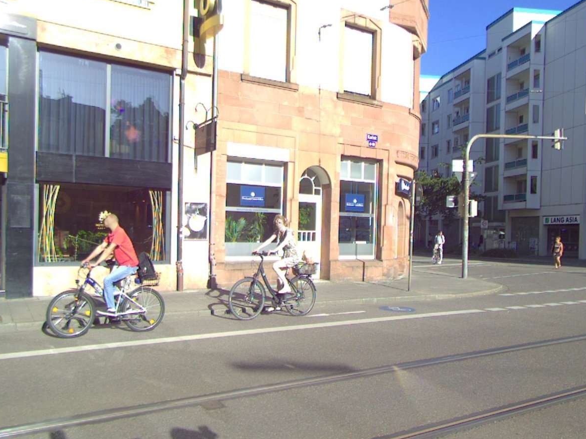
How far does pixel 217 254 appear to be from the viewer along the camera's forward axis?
38.8 feet

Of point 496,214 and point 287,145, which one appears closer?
point 287,145

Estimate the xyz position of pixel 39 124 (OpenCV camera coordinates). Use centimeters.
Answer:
(-527, -189, 989)

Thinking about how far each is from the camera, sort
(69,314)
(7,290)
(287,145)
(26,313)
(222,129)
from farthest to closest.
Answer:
1. (287,145)
2. (222,129)
3. (7,290)
4. (26,313)
5. (69,314)

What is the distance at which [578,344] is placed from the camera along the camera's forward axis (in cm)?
700

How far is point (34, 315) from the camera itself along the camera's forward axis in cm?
754

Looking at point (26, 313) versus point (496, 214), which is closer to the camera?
point (26, 313)

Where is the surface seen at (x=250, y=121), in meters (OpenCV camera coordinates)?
(-1.10, -2.36, 12.28)

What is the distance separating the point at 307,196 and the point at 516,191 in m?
33.7

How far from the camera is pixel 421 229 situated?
205 feet

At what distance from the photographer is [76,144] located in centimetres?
1020

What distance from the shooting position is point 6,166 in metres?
9.13

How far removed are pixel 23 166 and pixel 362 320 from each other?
7.00 metres

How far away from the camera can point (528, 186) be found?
45.5 metres

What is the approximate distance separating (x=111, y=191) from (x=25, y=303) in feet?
20.2

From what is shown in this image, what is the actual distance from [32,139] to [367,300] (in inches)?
301

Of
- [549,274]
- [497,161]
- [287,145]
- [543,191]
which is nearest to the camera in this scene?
[287,145]

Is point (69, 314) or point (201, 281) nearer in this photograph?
point (69, 314)

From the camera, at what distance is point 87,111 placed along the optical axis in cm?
1040

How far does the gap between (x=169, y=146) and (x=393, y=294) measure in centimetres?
615

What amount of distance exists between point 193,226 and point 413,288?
566 centimetres

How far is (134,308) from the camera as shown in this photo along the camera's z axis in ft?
23.8

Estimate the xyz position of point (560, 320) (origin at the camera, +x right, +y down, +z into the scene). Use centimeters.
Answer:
(462, 170, 879)
